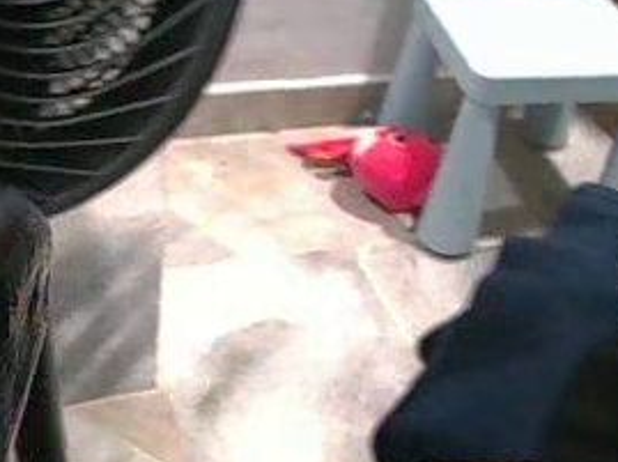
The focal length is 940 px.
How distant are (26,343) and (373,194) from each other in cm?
128.6

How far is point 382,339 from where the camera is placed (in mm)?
1202

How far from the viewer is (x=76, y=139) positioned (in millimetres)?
380

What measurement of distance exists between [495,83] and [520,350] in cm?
85.3

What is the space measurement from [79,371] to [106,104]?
78.4 cm

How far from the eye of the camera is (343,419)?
1.10m

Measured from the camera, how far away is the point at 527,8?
133.2cm

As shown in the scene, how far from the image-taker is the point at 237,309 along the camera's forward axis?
1210 millimetres

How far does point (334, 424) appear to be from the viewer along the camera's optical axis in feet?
3.57

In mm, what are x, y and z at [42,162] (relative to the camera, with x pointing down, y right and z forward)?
(-29, -110, 383)

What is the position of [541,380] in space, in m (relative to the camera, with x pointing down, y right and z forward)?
(0.056, 0.088, 0.359)

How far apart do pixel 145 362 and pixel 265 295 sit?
0.19m

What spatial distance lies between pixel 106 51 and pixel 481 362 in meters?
0.19

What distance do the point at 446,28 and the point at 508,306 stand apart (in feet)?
3.05

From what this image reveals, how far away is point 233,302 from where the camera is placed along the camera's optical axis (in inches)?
48.05

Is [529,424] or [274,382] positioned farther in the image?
[274,382]

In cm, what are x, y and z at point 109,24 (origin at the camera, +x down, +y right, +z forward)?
(-8.0, -7.7, 35.5)

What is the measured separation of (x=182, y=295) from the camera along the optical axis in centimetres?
122.0

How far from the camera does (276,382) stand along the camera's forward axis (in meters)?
1.13
